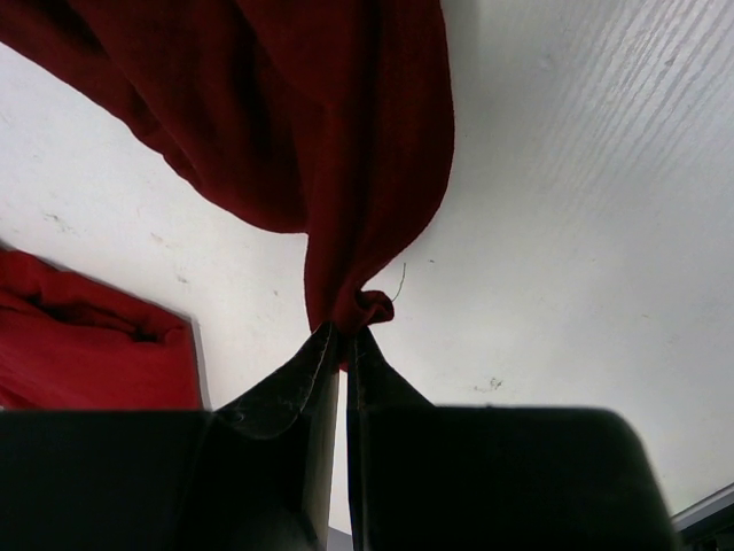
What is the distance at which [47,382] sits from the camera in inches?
12.09

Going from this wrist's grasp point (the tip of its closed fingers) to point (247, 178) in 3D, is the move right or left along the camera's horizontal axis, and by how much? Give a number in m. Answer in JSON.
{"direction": "left", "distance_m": 0.042}

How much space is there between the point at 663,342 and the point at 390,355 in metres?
0.133

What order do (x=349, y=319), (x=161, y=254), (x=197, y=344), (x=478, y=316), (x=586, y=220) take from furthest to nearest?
(x=197, y=344), (x=161, y=254), (x=478, y=316), (x=586, y=220), (x=349, y=319)

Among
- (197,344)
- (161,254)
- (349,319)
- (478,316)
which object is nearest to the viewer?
(349,319)

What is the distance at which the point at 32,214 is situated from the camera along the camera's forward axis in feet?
0.892

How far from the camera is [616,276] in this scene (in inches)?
7.26

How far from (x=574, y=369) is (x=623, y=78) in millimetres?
137

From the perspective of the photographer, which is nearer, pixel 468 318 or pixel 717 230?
pixel 717 230

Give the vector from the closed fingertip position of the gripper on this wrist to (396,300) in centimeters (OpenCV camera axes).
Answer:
(2.3, -0.8, 7.9)

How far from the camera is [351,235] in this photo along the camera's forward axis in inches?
6.68

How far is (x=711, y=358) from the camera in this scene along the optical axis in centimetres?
19.5

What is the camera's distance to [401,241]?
0.563 ft

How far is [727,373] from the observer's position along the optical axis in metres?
0.197

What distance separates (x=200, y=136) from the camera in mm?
178

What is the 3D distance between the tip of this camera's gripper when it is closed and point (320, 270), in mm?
32

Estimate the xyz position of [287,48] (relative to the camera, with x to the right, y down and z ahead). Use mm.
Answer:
(-26, -82, 156)

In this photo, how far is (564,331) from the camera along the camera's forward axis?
8.25 inches

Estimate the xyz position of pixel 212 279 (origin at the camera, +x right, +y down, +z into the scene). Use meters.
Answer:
(-0.087, -0.002, 0.260)

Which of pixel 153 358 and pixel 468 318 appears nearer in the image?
pixel 468 318

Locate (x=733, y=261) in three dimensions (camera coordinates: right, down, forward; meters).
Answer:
(0.139, -0.008, 0.166)

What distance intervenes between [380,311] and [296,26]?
101mm

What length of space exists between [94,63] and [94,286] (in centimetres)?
15.6

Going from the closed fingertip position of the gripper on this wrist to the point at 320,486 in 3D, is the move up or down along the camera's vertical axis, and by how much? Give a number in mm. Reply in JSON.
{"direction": "down", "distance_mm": 17}

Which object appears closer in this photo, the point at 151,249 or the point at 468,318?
the point at 468,318

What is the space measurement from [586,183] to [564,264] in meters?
0.037
